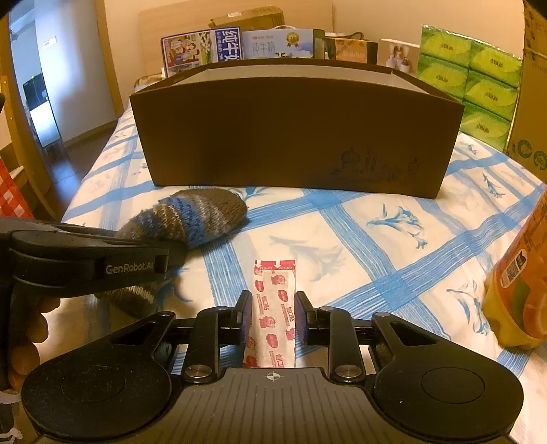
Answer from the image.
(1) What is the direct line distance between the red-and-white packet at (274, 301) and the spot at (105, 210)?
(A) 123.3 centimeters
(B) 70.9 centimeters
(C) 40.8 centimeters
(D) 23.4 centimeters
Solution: D
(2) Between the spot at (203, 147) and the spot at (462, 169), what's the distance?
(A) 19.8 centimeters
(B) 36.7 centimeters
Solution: B
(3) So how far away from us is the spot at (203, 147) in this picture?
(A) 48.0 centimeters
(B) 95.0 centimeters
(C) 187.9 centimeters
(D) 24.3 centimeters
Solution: D
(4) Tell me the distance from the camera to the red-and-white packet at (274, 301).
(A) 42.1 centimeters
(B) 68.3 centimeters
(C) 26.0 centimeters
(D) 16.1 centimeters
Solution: D
